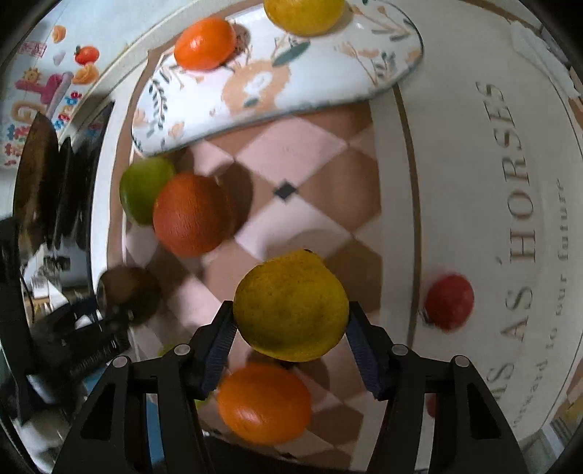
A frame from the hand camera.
yellow lemon pixel: 290,306
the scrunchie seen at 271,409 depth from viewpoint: Scrunchie not found.
